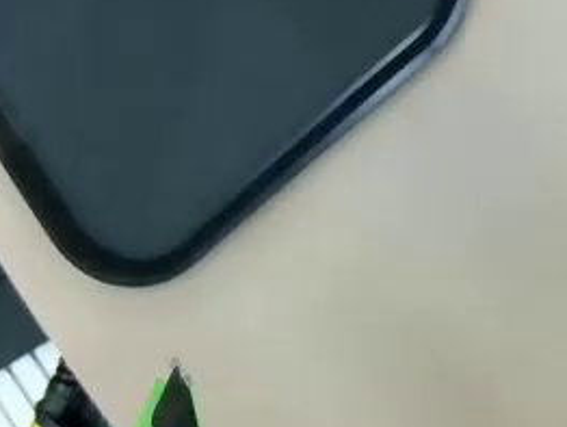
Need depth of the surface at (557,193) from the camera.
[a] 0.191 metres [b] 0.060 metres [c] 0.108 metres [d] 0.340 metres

d

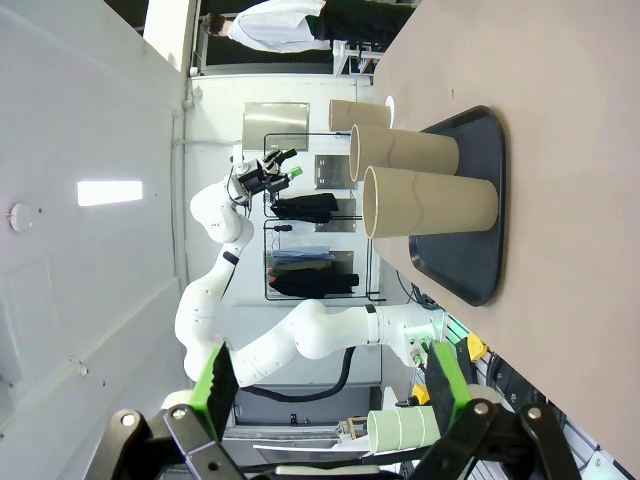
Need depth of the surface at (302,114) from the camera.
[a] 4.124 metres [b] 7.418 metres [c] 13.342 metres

a

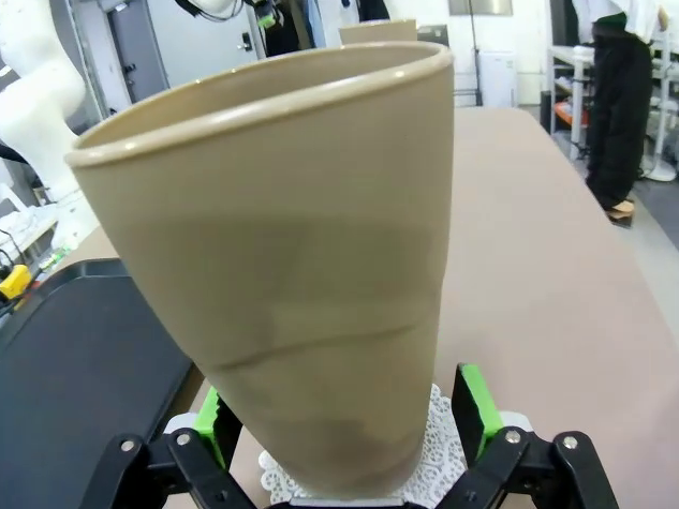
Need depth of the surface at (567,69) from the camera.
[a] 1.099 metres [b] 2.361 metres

b

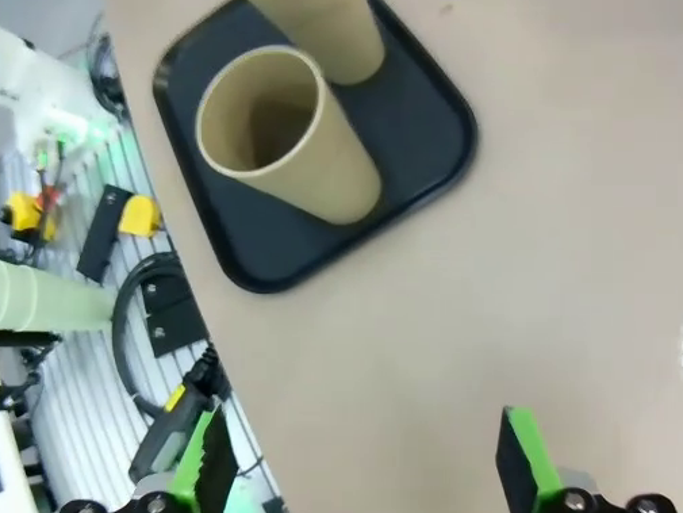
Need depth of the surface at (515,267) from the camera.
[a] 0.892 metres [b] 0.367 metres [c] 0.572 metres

b

